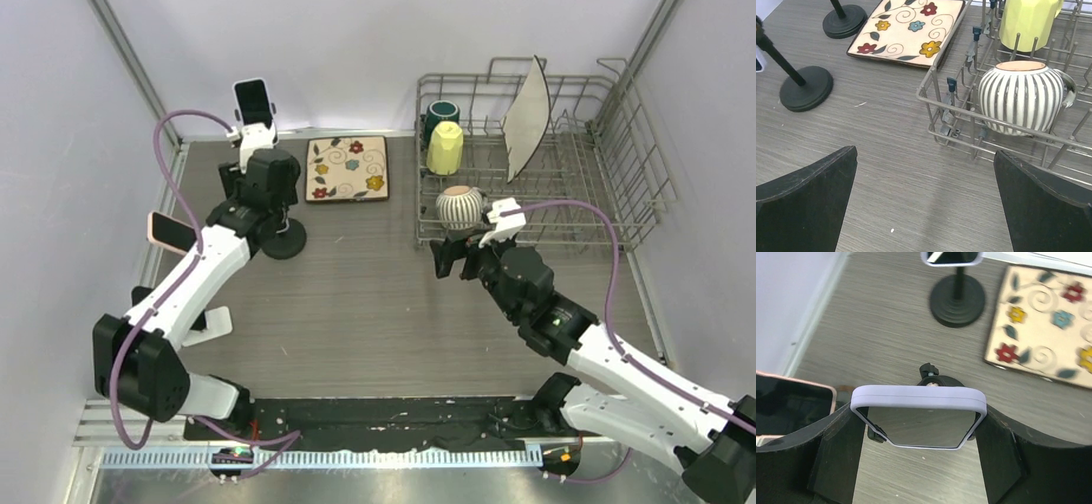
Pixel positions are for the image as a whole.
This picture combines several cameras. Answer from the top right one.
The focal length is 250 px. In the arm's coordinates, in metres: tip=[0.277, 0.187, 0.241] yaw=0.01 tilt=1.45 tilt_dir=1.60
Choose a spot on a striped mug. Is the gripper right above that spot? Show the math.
Striped mug: pixel (1021, 95)
Spot straight below the gripper: (954, 227)
Gap right in the picture: about 0.090 m
Gap up in the picture: about 0.108 m
Picture right, in the arm's axes = (cos(yaw), sin(yaw)) = (cos(0.01), sin(0.01)) = (1.000, 0.010)
Picture up, in the arm's axes = (-sin(yaw), cos(yaw)) = (-0.010, 1.000)
Move = gap right * picture right + gap up * picture up = 0.090 * (1.000, 0.010) + 0.108 * (-0.010, 1.000) = (0.089, 0.109) m
New position = tip + move = (0.277, 0.187) + (0.089, 0.109) = (0.366, 0.296) m
Distance to move = sqrt(0.089^2 + 0.109^2) = 0.141 m
Lined up (within 0.02 m)? 0.141 >= 0.02, so no
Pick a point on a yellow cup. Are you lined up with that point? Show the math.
Yellow cup: pixel (1031, 8)
Spot straight below the gripper: (954, 227)
Gap right in the picture: about 0.137 m
Gap up in the picture: about 0.273 m
Picture right, in the arm's axes = (cos(yaw), sin(yaw)) = (cos(0.01), sin(0.01)) = (1.000, 0.010)
Picture up, in the arm's axes = (-sin(yaw), cos(yaw)) = (-0.010, 1.000)
Move = gap right * picture right + gap up * picture up = 0.137 * (1.000, 0.010) + 0.273 * (-0.010, 1.000) = (0.134, 0.274) m
New position = tip + move = (0.277, 0.187) + (0.134, 0.274) = (0.411, 0.461) m
Distance to move = sqrt(0.134^2 + 0.274^2) = 0.305 m
Lined up (within 0.02 m)? 0.305 >= 0.02, so no
